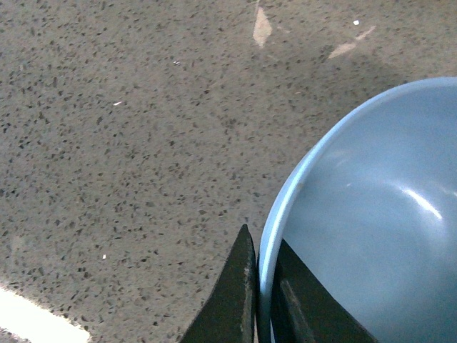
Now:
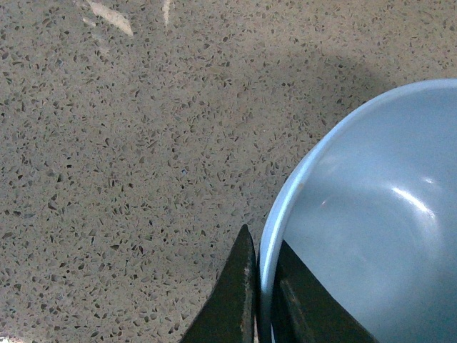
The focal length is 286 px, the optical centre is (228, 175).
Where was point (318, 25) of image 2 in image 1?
out of view
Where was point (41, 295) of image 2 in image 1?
hidden
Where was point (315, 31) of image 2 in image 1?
out of view
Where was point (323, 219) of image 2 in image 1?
moved
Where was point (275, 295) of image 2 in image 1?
on the gripper
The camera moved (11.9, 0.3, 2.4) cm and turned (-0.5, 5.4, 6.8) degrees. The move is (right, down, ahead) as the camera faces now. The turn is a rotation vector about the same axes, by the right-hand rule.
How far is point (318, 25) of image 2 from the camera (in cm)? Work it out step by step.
In image 1: out of view, so can't triangulate
Depth by eye ~ 16.4 cm
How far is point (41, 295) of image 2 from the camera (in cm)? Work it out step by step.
In image 1: hidden, so can't triangulate
Depth by eye ~ 12.0 cm
